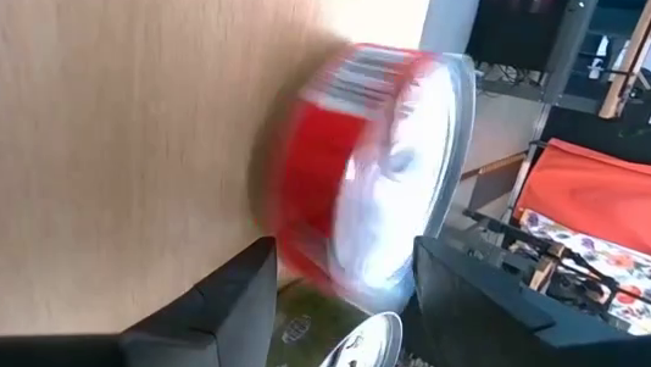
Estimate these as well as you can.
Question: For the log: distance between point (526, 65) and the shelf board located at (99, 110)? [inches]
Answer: Around 106.8 inches, point to point.

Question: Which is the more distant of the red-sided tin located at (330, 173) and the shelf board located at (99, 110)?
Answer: The red-sided tin is more distant.

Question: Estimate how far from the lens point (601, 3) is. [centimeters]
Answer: I'd estimate 222.7 centimeters.

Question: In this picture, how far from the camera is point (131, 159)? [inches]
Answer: Approximately 3.7 inches.

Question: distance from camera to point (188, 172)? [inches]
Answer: About 4.3 inches from the camera.

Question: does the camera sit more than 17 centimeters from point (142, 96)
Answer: no

